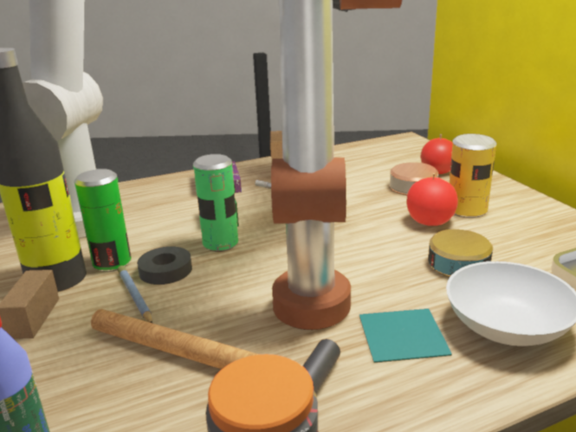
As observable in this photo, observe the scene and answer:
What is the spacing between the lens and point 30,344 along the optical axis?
2.188 feet

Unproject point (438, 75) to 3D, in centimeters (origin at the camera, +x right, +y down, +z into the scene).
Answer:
(33.9, -31.6, 127.3)

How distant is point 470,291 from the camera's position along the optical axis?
2.269 ft

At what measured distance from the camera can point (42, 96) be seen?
806 mm

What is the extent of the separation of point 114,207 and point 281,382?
41.6 centimetres

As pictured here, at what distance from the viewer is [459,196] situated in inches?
35.32

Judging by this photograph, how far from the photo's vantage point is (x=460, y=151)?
34.23 inches

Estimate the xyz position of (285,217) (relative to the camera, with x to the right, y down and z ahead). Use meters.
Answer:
(-0.002, 0.002, 0.616)

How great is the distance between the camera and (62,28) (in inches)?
30.77

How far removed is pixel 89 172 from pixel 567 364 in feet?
2.050

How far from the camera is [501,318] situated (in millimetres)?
661

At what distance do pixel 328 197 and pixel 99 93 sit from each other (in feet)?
1.534

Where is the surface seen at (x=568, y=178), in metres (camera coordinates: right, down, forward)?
(0.497, -0.066, 0.990)

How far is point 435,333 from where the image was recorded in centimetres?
64.3

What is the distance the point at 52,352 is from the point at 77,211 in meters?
0.303

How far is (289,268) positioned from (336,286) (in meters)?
0.062

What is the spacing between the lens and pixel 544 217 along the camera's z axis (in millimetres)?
899

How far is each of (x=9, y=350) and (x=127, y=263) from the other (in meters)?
0.360
